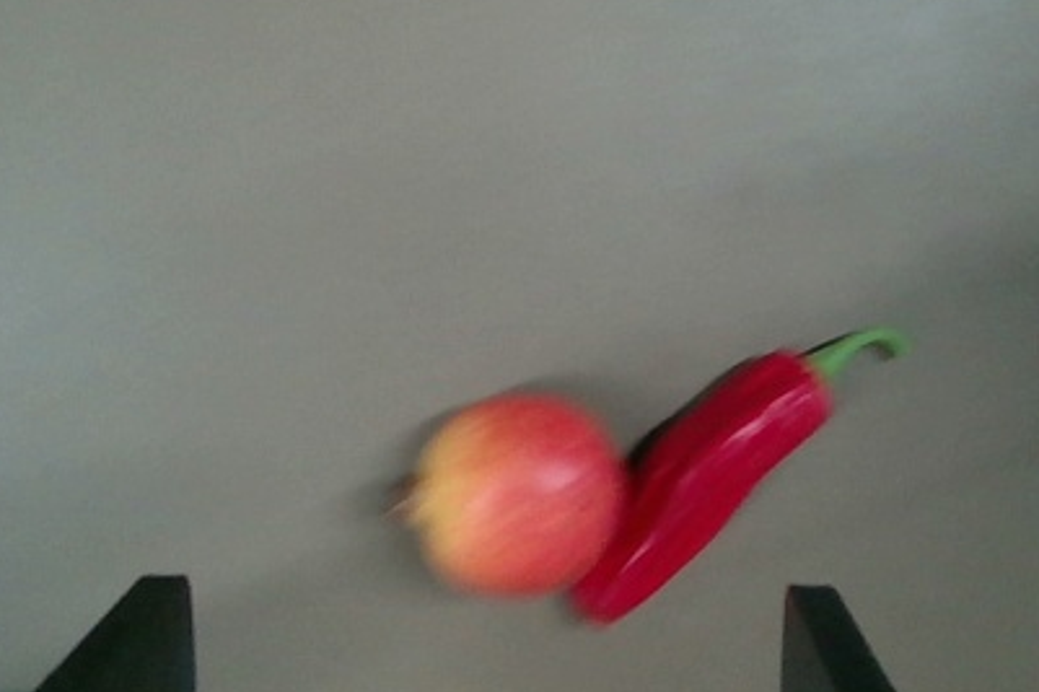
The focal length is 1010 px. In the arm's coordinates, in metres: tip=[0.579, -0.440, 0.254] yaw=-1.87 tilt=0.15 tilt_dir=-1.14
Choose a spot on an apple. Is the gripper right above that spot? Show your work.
Apple: pixel (511, 504)
Spot straight below the gripper: (461, 440)
Error right in the picture ~ 0.018 m
Error up in the picture ~ -0.020 m
Picture right, in the arm's axes = (cos(yaw), sin(yaw)) = (cos(-1.87), sin(-1.87)) = (-0.295, -0.956)
Picture up, in the arm's axes = (-sin(yaw), cos(yaw)) = (0.956, -0.295)
Move = error right * picture right + error up * picture up = 0.018 * (-0.295, -0.956) + (-0.020) * (0.956, -0.295) = (-0.024, -0.011) m
Target = tip + move = (0.579, -0.440) + (-0.024, -0.011) = (0.555, -0.451) m
Length of the move = sqrt((-0.024)**2 + (-0.011)**2) = 0.026 m
Lined up (within 0.02 m)? 0.026 >= 0.02, so no
